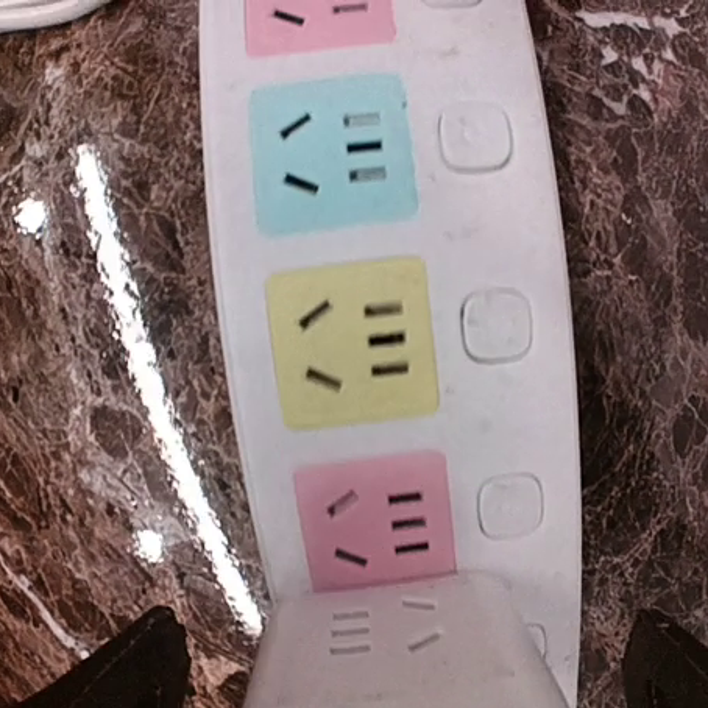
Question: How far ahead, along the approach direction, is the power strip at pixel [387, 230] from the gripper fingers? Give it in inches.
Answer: about 1.9 in

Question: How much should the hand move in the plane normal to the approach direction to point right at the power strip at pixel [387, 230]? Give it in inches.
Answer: 0.2 in to the left / 2.7 in up

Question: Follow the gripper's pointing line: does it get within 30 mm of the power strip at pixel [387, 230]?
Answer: no

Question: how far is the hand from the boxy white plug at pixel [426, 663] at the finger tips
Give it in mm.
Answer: about 6 mm

